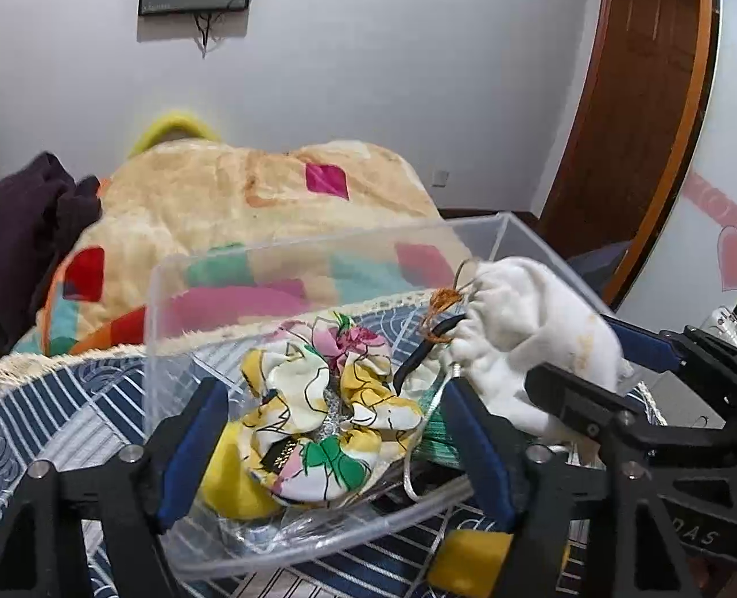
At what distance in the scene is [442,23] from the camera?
3.926 feet

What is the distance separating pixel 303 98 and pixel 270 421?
1.43 metres

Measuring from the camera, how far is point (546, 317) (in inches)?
5.60

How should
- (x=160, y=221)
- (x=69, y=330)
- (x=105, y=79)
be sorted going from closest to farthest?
(x=69, y=330) < (x=160, y=221) < (x=105, y=79)

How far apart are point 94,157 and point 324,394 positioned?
4.899 ft

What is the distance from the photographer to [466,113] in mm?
1564

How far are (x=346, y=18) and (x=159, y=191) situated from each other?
1.11 metres

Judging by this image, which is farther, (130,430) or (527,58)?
(527,58)

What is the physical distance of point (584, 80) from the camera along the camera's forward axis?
1.56m

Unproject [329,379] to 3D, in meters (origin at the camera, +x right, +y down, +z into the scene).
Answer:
(-0.015, 0.033, 0.139)

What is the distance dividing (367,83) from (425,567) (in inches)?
61.30

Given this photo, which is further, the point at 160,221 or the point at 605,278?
the point at 605,278

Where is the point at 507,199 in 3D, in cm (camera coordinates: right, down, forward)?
(90.2, -62.6, 207.9)

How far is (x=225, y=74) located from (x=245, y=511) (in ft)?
4.58

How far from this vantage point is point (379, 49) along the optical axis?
120.4 cm

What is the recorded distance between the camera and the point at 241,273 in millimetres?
200

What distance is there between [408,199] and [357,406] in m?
0.64

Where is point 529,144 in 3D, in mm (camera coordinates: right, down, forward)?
(1001, -928, 1844)

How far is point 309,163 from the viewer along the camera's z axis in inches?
25.66

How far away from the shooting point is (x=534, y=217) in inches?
87.67

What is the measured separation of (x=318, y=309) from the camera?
0.25m

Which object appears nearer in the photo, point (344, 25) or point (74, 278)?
point (74, 278)

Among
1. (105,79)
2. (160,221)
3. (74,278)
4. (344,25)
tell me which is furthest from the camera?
(344,25)
